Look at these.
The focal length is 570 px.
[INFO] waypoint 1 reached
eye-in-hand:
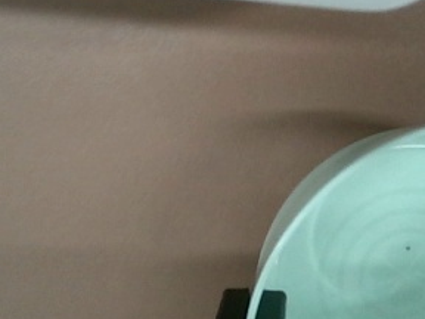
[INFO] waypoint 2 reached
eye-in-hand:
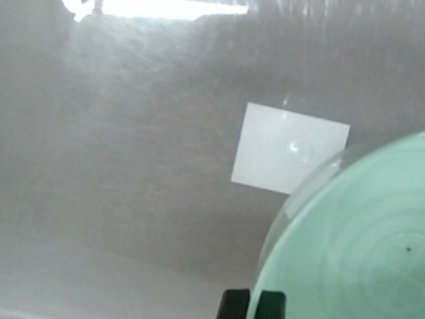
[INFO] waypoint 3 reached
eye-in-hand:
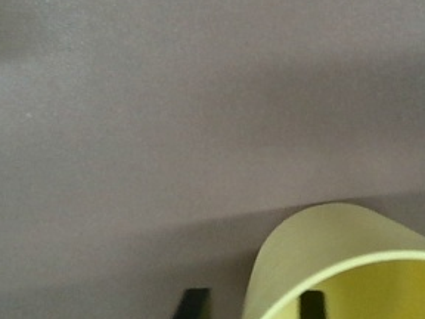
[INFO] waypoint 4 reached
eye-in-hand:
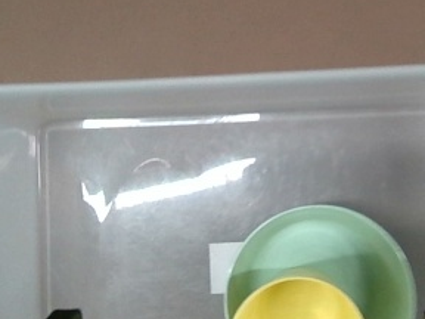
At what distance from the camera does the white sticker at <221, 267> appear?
Approximately 41.4 centimeters.
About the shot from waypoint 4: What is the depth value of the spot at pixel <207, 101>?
Approximately 36.3 centimeters.
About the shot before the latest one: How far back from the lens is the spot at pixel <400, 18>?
Approximately 18.5 centimeters.
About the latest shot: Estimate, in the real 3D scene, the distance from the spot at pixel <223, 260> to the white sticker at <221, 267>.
Approximately 0.5 centimeters.
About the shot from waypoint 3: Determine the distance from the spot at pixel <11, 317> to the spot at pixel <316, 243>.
Approximately 12.0 centimeters.
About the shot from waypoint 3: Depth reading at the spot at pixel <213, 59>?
Approximately 19.1 centimeters.
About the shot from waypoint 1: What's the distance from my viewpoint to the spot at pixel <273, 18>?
Approximately 18.3 centimeters.
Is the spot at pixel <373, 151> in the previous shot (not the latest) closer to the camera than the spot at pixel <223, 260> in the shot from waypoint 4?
Yes.
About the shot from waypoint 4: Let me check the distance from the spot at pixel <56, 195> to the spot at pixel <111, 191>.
Approximately 4.0 centimeters.
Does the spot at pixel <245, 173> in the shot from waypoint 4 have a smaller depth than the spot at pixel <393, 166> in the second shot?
No.
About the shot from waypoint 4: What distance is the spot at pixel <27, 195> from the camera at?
Approximately 42.2 centimeters.
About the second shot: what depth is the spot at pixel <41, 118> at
Approximately 25.6 centimeters.
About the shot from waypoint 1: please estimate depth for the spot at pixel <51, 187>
Approximately 20.8 centimeters.
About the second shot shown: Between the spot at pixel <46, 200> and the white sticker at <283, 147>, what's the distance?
Approximately 10.7 centimeters.
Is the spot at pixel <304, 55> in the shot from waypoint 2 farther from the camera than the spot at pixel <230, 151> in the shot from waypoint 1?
Yes.
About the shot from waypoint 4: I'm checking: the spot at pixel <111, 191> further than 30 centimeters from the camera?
Yes.
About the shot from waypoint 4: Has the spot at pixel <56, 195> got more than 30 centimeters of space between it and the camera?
Yes.
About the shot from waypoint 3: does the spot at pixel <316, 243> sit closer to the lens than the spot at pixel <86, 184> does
Yes.
